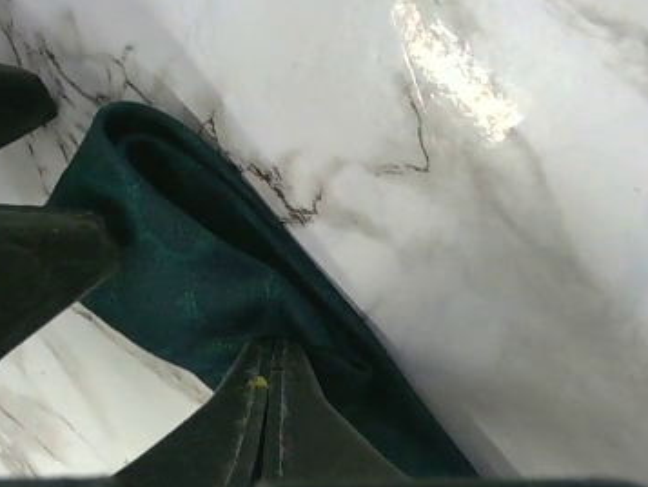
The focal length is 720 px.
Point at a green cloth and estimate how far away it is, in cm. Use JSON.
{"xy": [213, 277], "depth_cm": 14.0}
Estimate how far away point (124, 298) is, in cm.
14.3
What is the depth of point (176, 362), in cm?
15.3
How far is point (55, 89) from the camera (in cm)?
16.9
